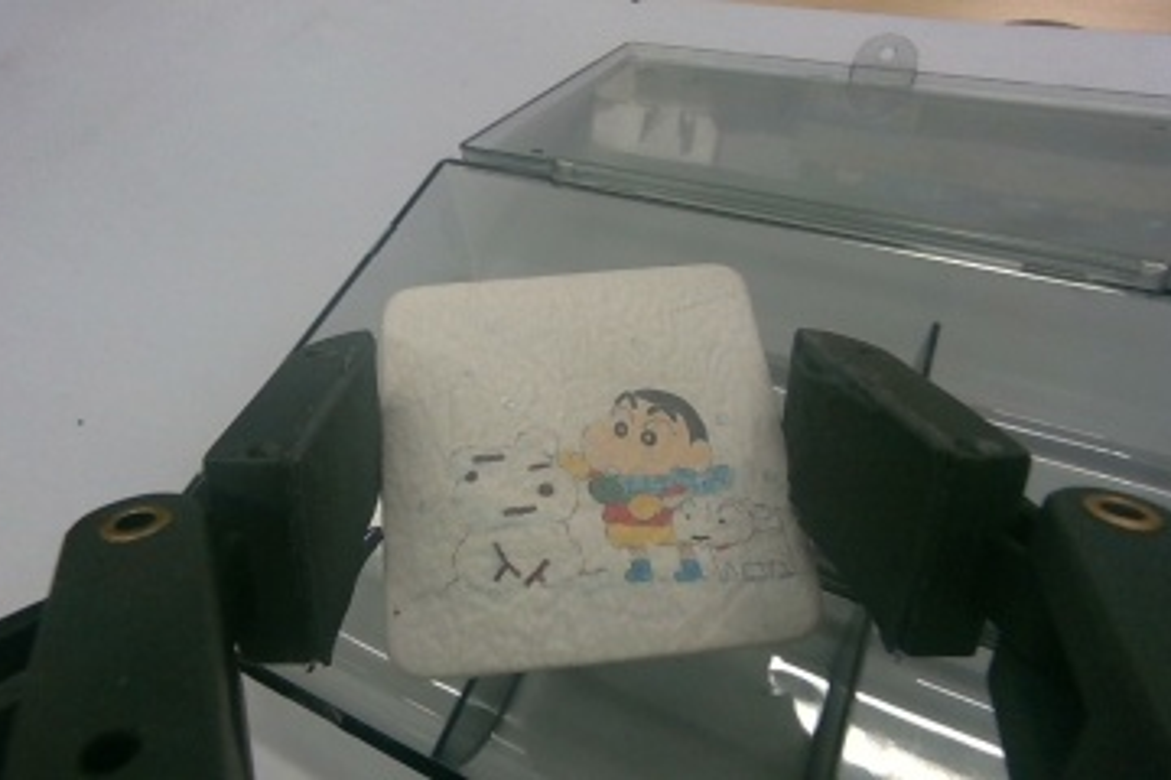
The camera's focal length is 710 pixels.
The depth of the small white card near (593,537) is 3 inches.
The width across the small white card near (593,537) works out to 2 inches.
